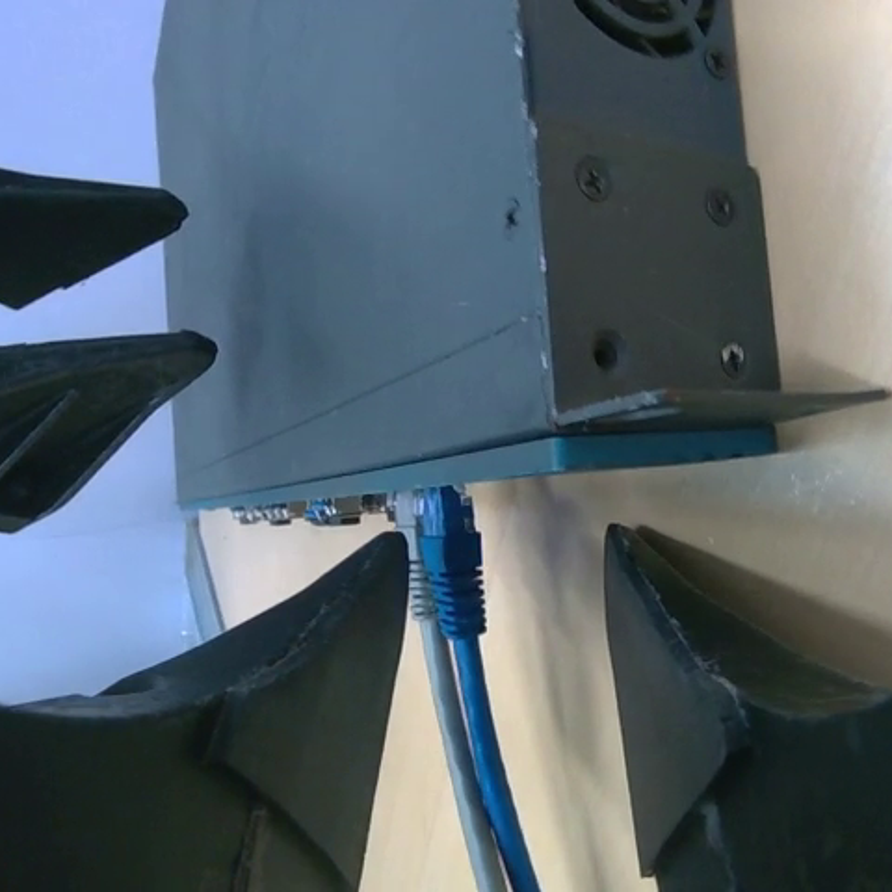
Input: Along the gripper's axis, how far is the grey plug at pixel (419, 558) ahead of the jaws? I need it in centimeters. Number only.
Output: 0.5
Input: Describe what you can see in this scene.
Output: A dark grey metal box with a teal front panel sits on a light tan surface, with screws and part of a fan vent visible on its side. A blue cable and a grey cable are plugged in next to each other at the front, beside a row of metal connectors. Dark gripper fingers reach in from the edges of the view.
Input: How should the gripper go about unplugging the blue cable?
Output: Grip it by the plug rather than the cord, release any locking tab, and pull it straight out without tugging on the grey cable beside it.
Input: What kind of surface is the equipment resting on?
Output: It is resting on a smooth, light tan surface that looks like pale wood.
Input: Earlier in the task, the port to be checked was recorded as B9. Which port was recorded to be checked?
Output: Port B9
